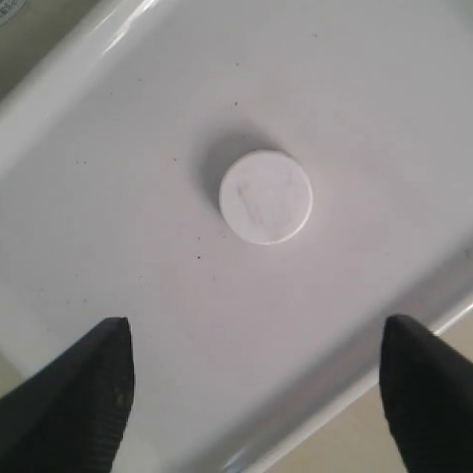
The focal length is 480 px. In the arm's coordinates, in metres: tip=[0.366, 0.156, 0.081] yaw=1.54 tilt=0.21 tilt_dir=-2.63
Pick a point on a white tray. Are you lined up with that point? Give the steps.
White tray: pixel (413, 118)
Going straight down, the gripper lands at: (276, 253)
Error right in the image: about 0.056 m
Error up in the image: about 0.061 m
Image right, in the arm's axes = (cos(yaw), sin(yaw)) = (cos(1.54), sin(1.54)) = (0.031, 1.000)
Image up, in the arm's axes = (-sin(yaw), cos(yaw)) = (-1.000, 0.031)
Move = error right * image right + error up * image up = 0.056 * (0.031, 1.000) + 0.061 * (-1.000, 0.031) = (-0.059, 0.058) m
Target = tip + move = (0.366, 0.156) + (-0.059, 0.058) = (0.307, 0.214) m
Length of the move = sqrt((-0.059)^2 + 0.058^2) = 0.083 m
Lined up (within 0.02 m)? 0.083 >= 0.02, so no
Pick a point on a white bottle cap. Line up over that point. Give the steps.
White bottle cap: pixel (267, 196)
Going straight down, the gripper lands at: (276, 253)
Error right in the image: about -0.004 m
Error up in the image: about 0.027 m
Image right, in the arm's axes = (cos(yaw), sin(yaw)) = (cos(1.54), sin(1.54)) = (0.031, 1.000)
Image up, in the arm's axes = (-sin(yaw), cos(yaw)) = (-1.000, 0.031)
Move = error right * image right + error up * image up = -0.004 * (0.031, 1.000) + 0.027 * (-1.000, 0.031) = (-0.027, -0.003) m
Target = tip + move = (0.366, 0.156) + (-0.027, -0.003) = (0.339, 0.153) m
Length of the move = sqrt((-0.027)^2 + (-0.003)^2) = 0.027 m
Lined up before moving (within 0.02 m)? 0.027 >= 0.02, so no
